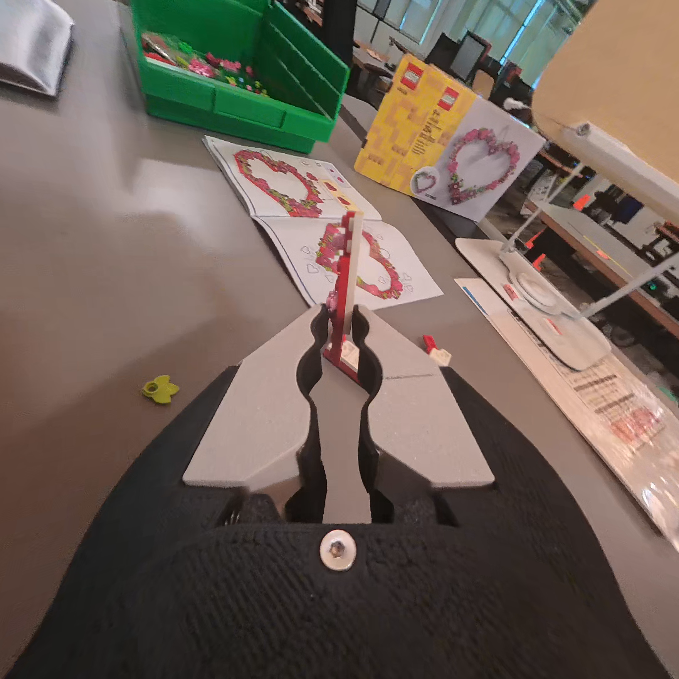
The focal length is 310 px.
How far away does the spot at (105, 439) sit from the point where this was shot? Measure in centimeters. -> 13.5 centimeters.
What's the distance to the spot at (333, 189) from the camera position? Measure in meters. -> 0.377 meters.
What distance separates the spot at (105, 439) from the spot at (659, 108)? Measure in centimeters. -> 51.4 centimeters.
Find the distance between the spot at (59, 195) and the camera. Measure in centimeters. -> 20.4 centimeters.
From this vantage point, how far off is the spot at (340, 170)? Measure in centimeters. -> 42.6 centimeters.
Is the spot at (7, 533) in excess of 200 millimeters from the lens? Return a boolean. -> False
